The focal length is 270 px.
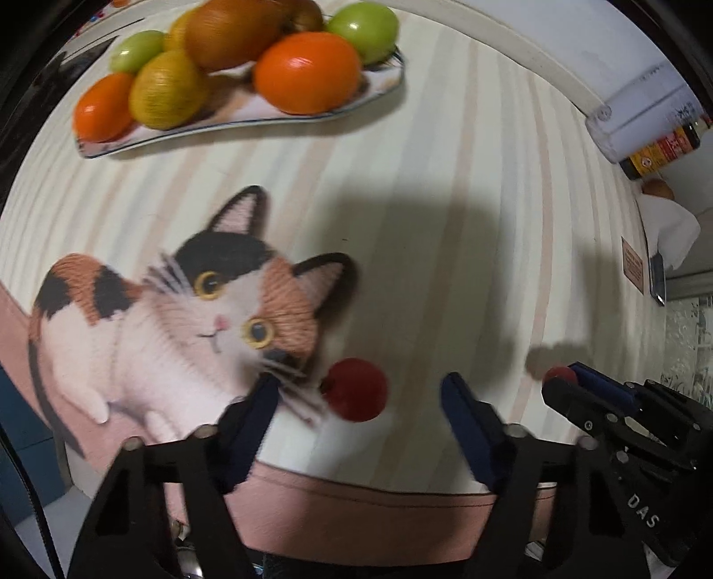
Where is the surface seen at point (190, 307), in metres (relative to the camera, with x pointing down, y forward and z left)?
(0.002, 0.133, 0.095)

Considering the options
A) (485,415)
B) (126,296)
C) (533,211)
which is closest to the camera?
(485,415)

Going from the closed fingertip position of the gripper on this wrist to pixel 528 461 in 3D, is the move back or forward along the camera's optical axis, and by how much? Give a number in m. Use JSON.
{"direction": "back", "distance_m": 0.073}

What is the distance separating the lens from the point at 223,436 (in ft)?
0.222

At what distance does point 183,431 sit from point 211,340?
6.1cm

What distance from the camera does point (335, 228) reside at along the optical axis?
15.0 centimetres

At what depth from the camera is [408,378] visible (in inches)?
5.87

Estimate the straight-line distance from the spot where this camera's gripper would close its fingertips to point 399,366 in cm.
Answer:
2.9

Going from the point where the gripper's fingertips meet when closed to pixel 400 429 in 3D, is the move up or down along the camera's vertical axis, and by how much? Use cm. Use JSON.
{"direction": "down", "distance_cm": 3.8}

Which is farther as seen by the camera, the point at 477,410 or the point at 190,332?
the point at 190,332

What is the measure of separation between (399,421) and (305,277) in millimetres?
97

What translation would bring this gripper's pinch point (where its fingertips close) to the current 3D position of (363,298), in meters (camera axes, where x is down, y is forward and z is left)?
(-0.037, 0.019, -0.003)

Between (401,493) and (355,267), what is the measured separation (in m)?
0.143

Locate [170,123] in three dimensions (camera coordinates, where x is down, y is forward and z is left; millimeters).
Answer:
(-114, 114, 119)

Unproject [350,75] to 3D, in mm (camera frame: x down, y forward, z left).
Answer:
(-127, 114, 4)

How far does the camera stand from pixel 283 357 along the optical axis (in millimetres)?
140

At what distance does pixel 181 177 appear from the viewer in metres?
0.138

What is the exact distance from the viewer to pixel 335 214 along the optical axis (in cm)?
15.1

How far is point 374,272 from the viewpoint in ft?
0.497

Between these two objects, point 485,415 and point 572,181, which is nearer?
point 485,415

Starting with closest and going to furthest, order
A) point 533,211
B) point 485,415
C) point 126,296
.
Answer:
point 485,415 → point 126,296 → point 533,211

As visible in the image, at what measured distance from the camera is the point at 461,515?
0.145 metres

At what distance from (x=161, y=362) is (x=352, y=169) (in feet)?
0.538

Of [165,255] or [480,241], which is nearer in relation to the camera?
[165,255]

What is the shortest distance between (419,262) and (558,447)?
12.1cm

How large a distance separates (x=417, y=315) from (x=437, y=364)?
0.103 feet

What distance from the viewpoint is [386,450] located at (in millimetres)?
143
